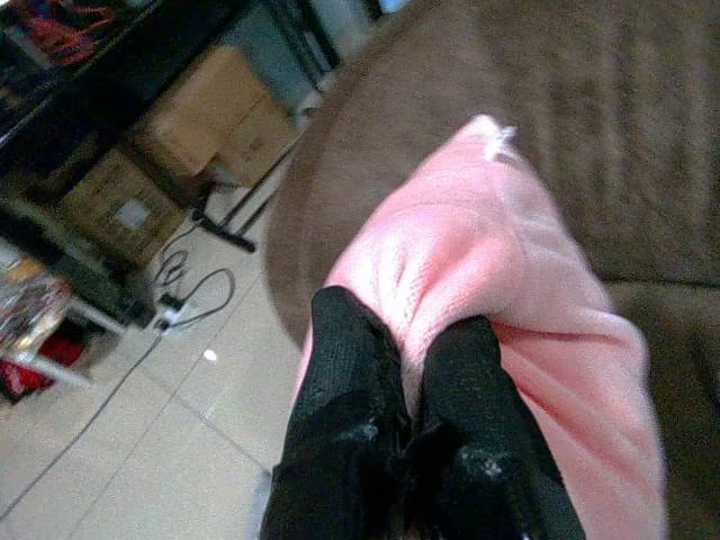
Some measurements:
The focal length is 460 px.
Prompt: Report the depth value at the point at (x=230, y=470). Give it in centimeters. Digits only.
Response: 108.8

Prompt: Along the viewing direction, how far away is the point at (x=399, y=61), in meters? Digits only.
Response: 0.449

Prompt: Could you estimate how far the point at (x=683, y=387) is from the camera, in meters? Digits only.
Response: 0.430

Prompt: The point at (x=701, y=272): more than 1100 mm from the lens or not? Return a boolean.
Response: false

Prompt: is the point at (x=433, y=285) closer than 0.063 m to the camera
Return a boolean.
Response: false

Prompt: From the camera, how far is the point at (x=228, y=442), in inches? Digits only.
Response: 44.8

